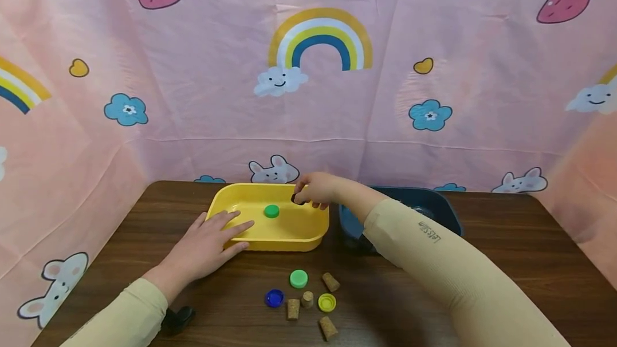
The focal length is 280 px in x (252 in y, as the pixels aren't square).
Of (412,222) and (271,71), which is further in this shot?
(271,71)

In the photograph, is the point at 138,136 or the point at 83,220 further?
the point at 138,136

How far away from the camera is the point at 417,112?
1.821ft

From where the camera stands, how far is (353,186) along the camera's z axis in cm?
43.5

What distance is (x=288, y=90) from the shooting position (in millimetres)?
531

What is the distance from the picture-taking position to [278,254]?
563 millimetres

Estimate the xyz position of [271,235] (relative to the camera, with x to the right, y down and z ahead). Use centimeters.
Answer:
(-8.0, 15.1, 60.9)

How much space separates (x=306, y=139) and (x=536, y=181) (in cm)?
59.2

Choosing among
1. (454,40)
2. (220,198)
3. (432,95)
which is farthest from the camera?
(220,198)

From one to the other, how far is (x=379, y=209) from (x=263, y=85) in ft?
1.11

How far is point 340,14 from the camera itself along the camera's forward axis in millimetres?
437

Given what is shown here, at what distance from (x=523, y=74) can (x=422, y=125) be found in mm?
195

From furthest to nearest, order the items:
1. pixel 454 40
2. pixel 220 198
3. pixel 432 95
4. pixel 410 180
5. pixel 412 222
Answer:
1. pixel 410 180
2. pixel 220 198
3. pixel 432 95
4. pixel 454 40
5. pixel 412 222

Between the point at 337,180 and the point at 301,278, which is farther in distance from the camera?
the point at 301,278

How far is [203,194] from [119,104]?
28.3 cm

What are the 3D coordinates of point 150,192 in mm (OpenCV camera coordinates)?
(-391, 51, 691)

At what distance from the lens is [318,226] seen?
2.092 ft

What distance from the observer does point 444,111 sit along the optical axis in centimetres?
54.6

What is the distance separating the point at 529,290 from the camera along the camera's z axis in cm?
49.8

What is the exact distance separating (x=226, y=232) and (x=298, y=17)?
1.412ft

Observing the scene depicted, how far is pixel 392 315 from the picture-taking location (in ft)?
1.50

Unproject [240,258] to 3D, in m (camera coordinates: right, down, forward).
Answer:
(-0.134, 0.186, 0.553)

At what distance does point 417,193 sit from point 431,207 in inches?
1.72
